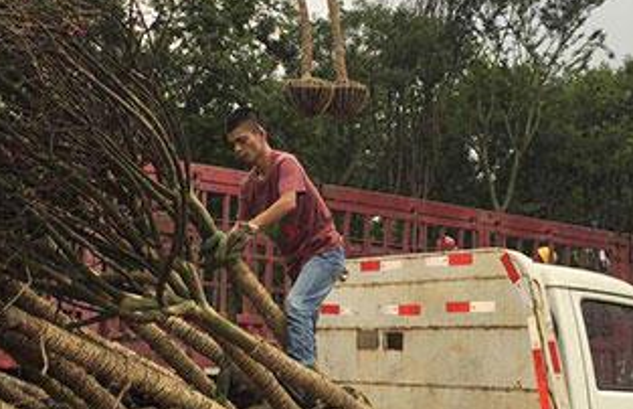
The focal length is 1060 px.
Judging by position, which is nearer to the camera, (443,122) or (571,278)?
(571,278)

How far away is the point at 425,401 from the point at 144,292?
1.70m

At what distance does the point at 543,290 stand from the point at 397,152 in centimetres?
1202

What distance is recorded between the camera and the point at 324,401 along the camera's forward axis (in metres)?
4.20

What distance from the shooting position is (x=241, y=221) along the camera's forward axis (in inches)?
184

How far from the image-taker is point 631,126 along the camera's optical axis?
68.2ft

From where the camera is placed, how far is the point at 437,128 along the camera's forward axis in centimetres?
1680

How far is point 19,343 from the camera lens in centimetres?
349

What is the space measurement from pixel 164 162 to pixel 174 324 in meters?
0.66

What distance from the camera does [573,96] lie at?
20.3m

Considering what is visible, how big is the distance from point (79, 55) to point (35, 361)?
1040 mm

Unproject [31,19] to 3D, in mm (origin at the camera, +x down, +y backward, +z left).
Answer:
(-584, -3302, 901)

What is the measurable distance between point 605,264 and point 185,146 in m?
6.84

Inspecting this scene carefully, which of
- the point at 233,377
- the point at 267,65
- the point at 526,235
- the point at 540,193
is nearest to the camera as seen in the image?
the point at 233,377

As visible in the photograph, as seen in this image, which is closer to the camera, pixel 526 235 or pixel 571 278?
pixel 571 278

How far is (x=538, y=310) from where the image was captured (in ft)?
14.6

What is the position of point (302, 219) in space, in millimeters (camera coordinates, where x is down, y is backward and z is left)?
(69, -4895, 66)

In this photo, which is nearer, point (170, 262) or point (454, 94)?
point (170, 262)

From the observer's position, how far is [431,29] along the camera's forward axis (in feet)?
53.3

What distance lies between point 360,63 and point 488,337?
39.9 ft

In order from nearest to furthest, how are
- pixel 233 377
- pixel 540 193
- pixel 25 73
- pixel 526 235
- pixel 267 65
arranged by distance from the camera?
1. pixel 25 73
2. pixel 233 377
3. pixel 526 235
4. pixel 267 65
5. pixel 540 193

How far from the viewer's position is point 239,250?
13.7 ft

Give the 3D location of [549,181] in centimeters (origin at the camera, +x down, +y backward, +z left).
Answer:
(-42, -1919, -413)
